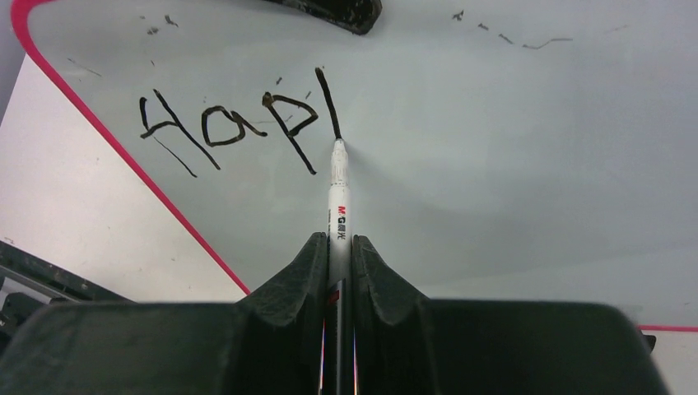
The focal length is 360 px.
Question: Find the depth of the black-and-white marker at column 337, row 185. Roughly is fine.
Answer: The estimated depth of the black-and-white marker at column 337, row 185 from the camera is 6 inches.

Question: How far is it from the black-and-white marker at column 337, row 185 over to the spot at pixel column 435, row 109? Roughly is fine.
Answer: Going straight from the black-and-white marker at column 337, row 185 to the spot at pixel column 435, row 109 covers 2 inches.

Question: Is the spot at pixel column 195, row 202 at less than 3.6 inches from the camera? Reply YES or NO.
Answer: NO.

Question: From where this photo was taken, how far away is the spot at pixel column 25, row 57? Roughly is fine.
Answer: The spot at pixel column 25, row 57 has a depth from the camera of 21 inches.

Question: Let me know the depth of the spot at pixel column 452, row 221. Roughly is fine.
Answer: As far as I can tell, the spot at pixel column 452, row 221 is 8 inches from the camera.

Question: So how far away from us is the spot at pixel column 435, row 109 in this picture? Roughly is fine.
Answer: The spot at pixel column 435, row 109 sits 6 inches from the camera.

Question: Could you work out the distance between the spot at pixel column 416, row 252 and the spot at pixel column 195, row 202? Roughly is fine.
Answer: The spot at pixel column 416, row 252 and the spot at pixel column 195, row 202 are 6 inches apart.

